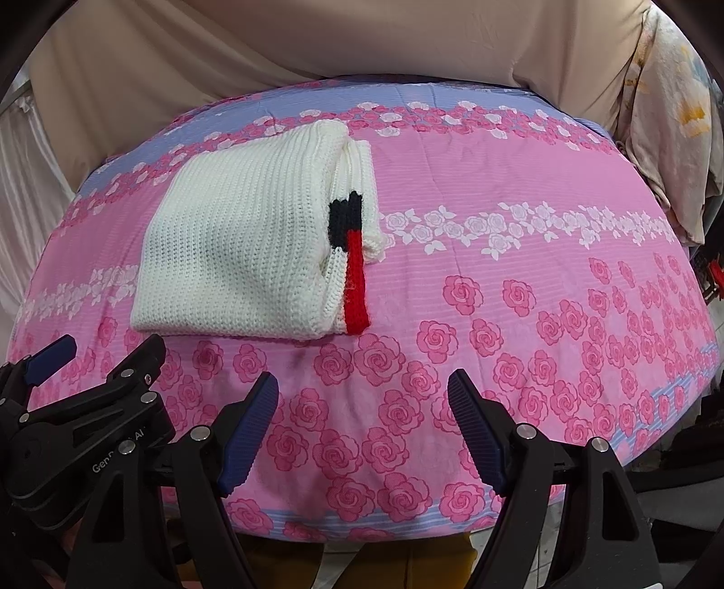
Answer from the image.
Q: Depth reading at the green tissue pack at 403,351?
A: I don't see the green tissue pack anywhere in the frame.
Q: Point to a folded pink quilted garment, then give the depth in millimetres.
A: I don't see any folded pink quilted garment in this image.
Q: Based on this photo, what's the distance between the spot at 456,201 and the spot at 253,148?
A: Roughly 233 millimeters.
